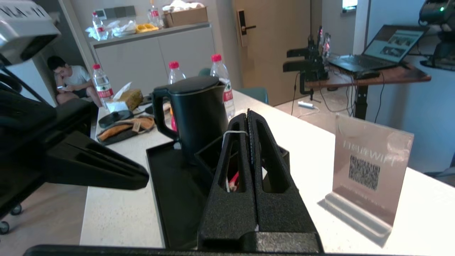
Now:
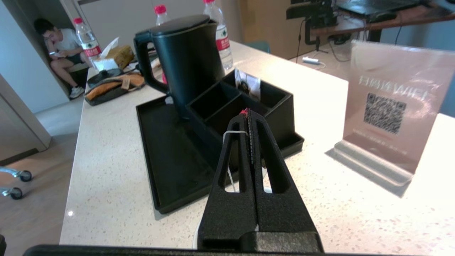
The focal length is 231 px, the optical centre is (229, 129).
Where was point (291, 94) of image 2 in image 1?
[288, 152]
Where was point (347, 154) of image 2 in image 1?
[336, 205]
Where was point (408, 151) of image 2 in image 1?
[386, 206]
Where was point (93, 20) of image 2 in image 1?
[107, 64]
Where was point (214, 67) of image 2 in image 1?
[220, 119]
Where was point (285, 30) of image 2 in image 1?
[282, 78]
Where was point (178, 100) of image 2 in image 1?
[186, 147]
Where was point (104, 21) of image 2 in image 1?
[115, 63]
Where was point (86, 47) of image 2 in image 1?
[101, 89]
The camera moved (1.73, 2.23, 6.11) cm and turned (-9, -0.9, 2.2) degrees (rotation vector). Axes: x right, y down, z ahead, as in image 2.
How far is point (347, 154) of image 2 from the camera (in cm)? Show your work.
In image 1: (336, 205)
Lens distortion: small
Corrected for the turn = (336, 205) rotated by (9, 0.9, -2.2) degrees = (339, 163)
Shift in y = 163 − 154 = 9 px, too small to triangulate
Estimated depth ≈ 32.9 cm
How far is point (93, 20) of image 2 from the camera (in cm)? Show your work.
In image 1: (107, 64)
Lens distortion: small
Corrected for the turn = (107, 64) rotated by (9, 0.9, -2.2) degrees = (102, 28)
Shift in x = 102 − 93 = 9 px, too small to triangulate
Estimated depth ≈ 171.5 cm
